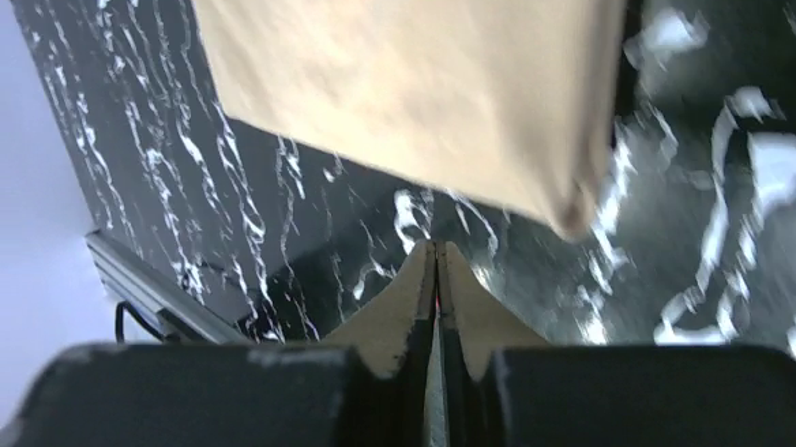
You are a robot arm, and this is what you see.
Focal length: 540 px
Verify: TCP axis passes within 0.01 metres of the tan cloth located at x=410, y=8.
No.

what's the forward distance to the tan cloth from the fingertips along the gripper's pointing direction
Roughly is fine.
0.09 metres.

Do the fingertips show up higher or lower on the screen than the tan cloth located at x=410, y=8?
Lower.

